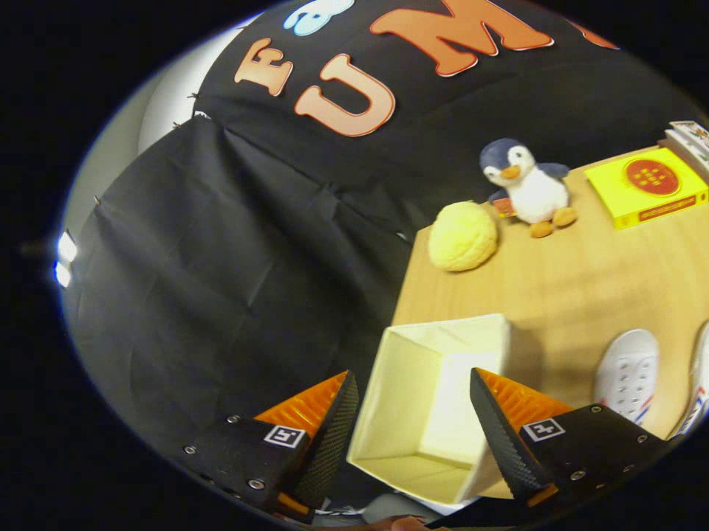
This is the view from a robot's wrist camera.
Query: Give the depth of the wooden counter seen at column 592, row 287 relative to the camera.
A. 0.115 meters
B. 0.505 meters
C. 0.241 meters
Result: C.
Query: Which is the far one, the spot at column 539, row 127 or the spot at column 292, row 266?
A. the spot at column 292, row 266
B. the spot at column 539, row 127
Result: A.
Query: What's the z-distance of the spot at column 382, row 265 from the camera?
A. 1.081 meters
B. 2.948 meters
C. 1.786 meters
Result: A.
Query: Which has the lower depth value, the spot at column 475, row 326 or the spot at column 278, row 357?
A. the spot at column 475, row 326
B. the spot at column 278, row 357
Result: A.
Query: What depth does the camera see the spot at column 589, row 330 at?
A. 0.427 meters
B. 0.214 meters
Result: B.
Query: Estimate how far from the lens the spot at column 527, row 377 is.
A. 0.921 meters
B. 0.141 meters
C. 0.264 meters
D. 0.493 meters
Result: C.
